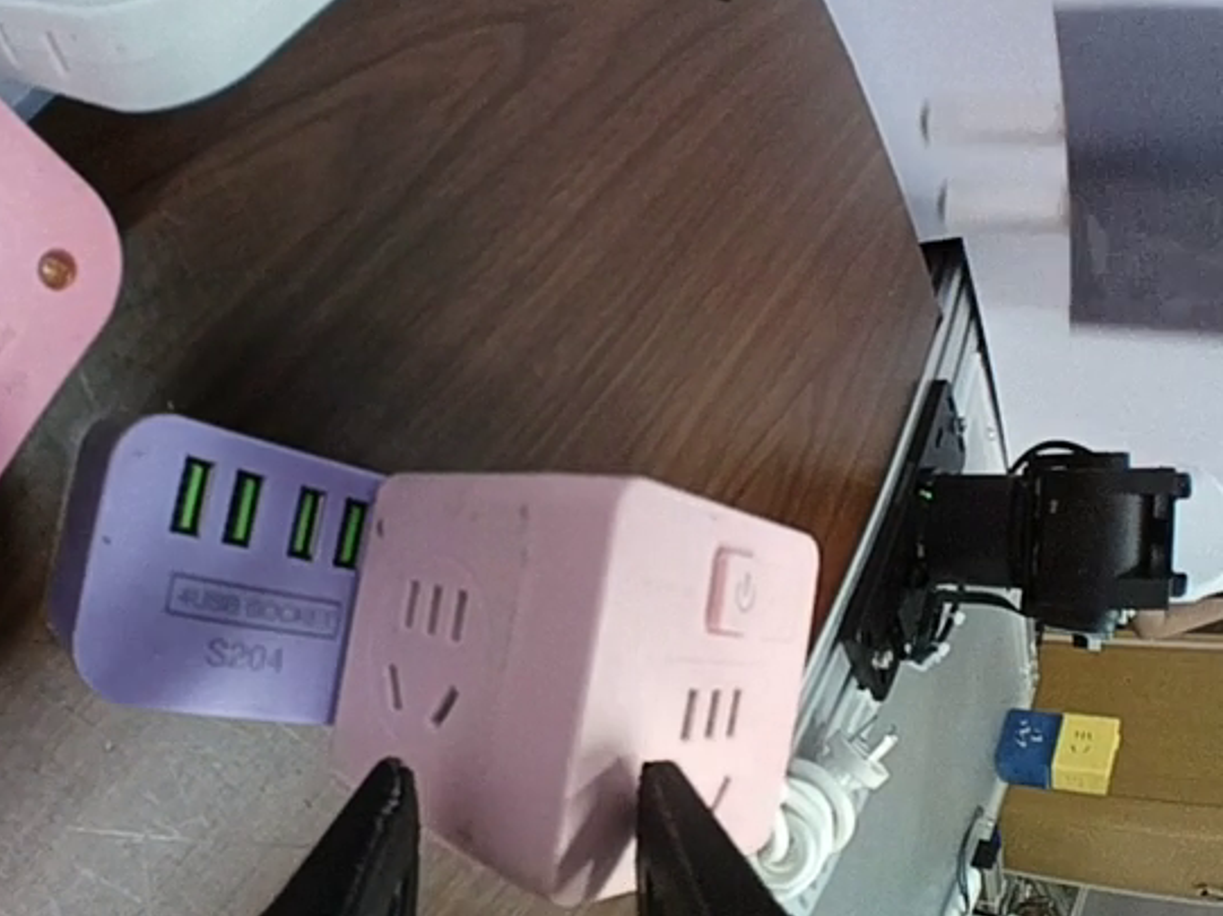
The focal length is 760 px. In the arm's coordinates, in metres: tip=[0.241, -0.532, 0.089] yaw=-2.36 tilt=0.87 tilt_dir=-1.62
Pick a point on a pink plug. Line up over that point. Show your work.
Pink plug: pixel (561, 632)
Spot straight below the gripper: (527, 795)
Error right in the image ~ 0.003 m
Error up in the image ~ 0.024 m
Image right, in the arm's axes = (cos(yaw), sin(yaw)) = (cos(-2.36), sin(-2.36)) = (-0.710, -0.704)
Image up, in the arm's axes = (-sin(yaw), cos(yaw)) = (0.704, -0.710)
Move = error right * image right + error up * image up = 0.003 * (-0.710, -0.704) + 0.024 * (0.704, -0.710) = (0.015, -0.019) m
Target = tip + move = (0.241, -0.532) + (0.015, -0.019) = (0.256, -0.551) m
Distance to move = sqrt(0.015**2 + (-0.019)**2) = 0.024 m
Lined up before moving (within 0.02 m)? 0.024 >= 0.02, so no
